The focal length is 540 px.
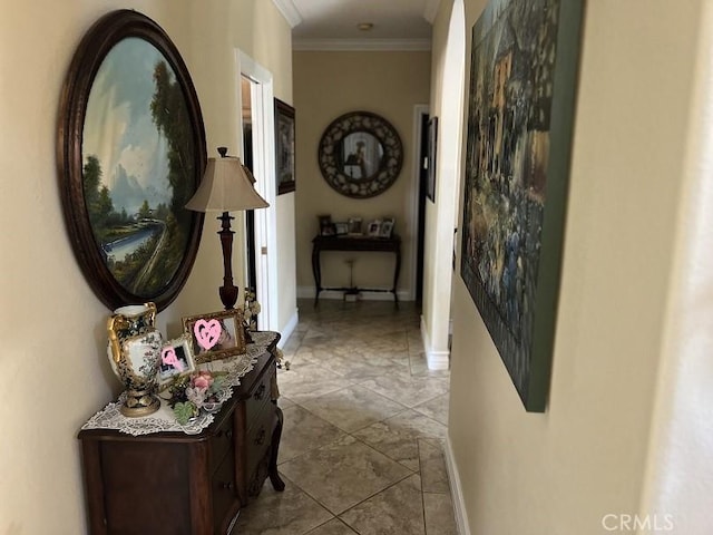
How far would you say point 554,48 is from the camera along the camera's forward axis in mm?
1003

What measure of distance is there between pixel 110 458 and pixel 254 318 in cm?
106

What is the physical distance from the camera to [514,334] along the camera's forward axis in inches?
50.7

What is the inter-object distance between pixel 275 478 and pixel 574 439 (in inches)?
74.3

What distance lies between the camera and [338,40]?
5438 millimetres

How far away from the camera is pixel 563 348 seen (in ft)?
3.37

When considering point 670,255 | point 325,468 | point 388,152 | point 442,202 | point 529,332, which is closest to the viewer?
point 670,255

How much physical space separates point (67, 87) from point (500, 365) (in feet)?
4.69

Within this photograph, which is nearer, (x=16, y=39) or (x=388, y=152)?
(x=16, y=39)

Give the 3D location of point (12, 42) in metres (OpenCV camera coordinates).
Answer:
(-0.81, -0.53, 1.27)

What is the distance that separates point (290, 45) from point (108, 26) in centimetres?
302

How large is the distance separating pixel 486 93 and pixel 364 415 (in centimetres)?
216

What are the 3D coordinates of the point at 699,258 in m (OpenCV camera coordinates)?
(0.38, -0.01, 0.60)

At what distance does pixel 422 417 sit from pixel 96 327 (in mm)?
2132

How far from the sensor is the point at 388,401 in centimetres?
346

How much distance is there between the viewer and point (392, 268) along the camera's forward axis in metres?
5.97

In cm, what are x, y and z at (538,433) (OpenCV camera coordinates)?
(39, 36, 116)

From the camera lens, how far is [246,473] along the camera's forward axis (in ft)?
6.53

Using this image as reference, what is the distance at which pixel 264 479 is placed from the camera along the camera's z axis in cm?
235

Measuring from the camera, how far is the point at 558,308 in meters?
1.07

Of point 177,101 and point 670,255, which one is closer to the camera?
point 670,255

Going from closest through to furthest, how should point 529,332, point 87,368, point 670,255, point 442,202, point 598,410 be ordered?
point 670,255 < point 598,410 < point 529,332 < point 87,368 < point 442,202

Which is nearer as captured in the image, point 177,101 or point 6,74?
point 6,74
